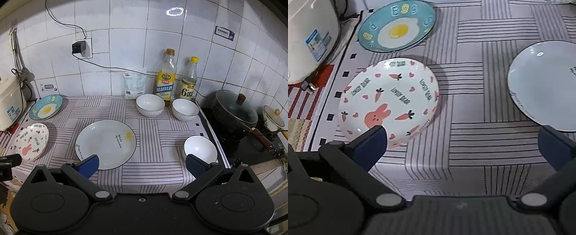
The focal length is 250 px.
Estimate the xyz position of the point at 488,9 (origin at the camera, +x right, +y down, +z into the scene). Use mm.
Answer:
(138, -265, 561)

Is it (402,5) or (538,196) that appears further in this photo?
(402,5)

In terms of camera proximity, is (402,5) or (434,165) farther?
(402,5)

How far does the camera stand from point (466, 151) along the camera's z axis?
38.5 centimetres

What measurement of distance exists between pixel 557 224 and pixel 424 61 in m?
0.478

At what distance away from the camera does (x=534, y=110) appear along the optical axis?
0.379m

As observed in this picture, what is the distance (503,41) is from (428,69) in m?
0.176

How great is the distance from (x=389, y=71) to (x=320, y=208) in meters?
0.448

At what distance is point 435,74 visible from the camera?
1.572 ft

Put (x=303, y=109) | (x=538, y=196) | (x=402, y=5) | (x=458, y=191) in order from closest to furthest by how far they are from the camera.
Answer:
(x=538, y=196) → (x=458, y=191) → (x=303, y=109) → (x=402, y=5)

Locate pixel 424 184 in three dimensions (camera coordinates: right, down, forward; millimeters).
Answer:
(-14, 121, 434)

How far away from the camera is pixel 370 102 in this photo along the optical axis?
1.542 ft

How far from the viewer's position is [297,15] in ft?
1.440

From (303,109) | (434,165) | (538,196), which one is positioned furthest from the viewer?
(303,109)

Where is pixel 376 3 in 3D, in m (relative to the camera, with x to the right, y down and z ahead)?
(-0.165, -0.315, 0.643)

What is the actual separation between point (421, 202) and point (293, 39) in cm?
52.0

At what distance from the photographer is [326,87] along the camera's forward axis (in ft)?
1.718

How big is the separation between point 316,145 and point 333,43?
279mm

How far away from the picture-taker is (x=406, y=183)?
1.444 feet

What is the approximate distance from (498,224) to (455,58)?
460mm

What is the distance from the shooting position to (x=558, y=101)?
1.239 feet

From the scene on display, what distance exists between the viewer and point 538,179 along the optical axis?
1.265 feet

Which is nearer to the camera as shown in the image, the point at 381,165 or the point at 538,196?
the point at 538,196
